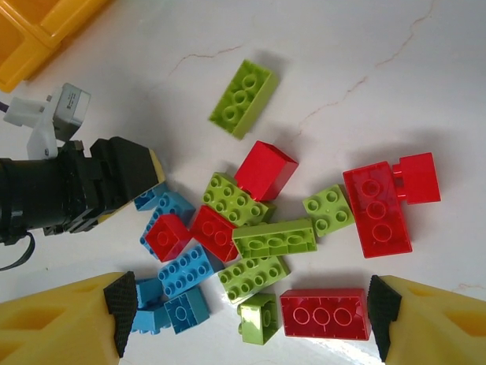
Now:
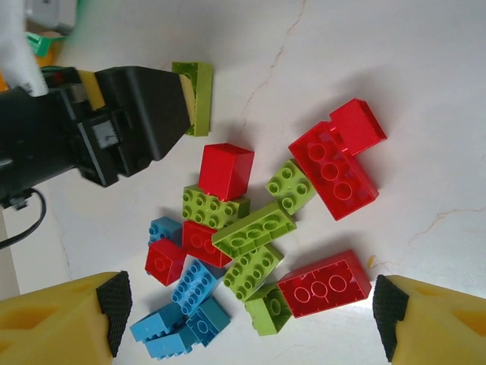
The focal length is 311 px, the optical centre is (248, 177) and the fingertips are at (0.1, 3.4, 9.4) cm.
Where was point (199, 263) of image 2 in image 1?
[201, 251]
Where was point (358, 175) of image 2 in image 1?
[403, 223]
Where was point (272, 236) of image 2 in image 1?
[290, 250]
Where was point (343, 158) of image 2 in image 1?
[395, 203]
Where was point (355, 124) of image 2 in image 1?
[421, 176]
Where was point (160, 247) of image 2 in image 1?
[170, 222]
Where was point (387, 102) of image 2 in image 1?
[453, 166]
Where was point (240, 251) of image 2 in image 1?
[252, 253]
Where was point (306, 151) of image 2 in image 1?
[359, 183]
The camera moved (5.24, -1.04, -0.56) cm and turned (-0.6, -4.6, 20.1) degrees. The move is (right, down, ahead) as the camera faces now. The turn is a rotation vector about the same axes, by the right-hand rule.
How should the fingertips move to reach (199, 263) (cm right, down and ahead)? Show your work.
Match in image 1: (201, 251)
Lens distortion: small
Corrected for the turn = (201, 251) rotated by (0.6, 4.6, -20.1) degrees = (253, 254)
Parallax in x = 253 - 199 = 54 px
Pixels from centre = 253 - 248 = 5 px
Depth = (focal length * move right - pixels from centre * move ahead) / parallax = (311 * 5.24 - 5 * (-0.56)) / 54 = (1629.64 - (-2.8)) / 54 = 1632.44 / 54 = 30.2 cm
Right of the camera = (x - centre x) * depth / focal length = (199 - 248) * 30.2 / 311 = -4.8 cm
Down from the camera = (y - centre y) * depth / focal length = (263 - 177) * 30.2 / 311 = 8.4 cm
Offset = (right, down, depth) - fingertips = (-4.8, 8.4, 30.2) - (0.1, 3.4, 9.4) = (-4.9, 5.0, 20.8) cm
Between the fingers? no
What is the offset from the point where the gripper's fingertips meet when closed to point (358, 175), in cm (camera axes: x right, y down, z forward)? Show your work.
Match in image 1: (403, 223)
Lens distortion: small
Corrected for the turn = (403, 223) rotated by (0.6, 4.6, -20.1) degrees = (441, 159)
Parallax in x = 441 - 358 = 83 px
Pixels from centre = 441 - 248 = 193 px
Depth = (focal length * move right - pixels from centre * move ahead) / parallax = (311 * 5.24 - 193 * (-0.56)) / 83 = (1629.64 - (-108.08)) / 83 = 1737.72 / 83 = 20.9 cm
Right of the camera = (x - centre x) * depth / focal length = (358 - 248) * 20.9 / 311 = 7.4 cm
Down from the camera = (y - centre y) * depth / focal length = (175 - 177) * 20.9 / 311 = -0.1 cm
Offset = (right, down, depth) - fingertips = (7.4, -0.1, 20.9) - (0.1, 3.4, 9.4) = (7.3, -3.5, 11.5) cm
Between the fingers? no
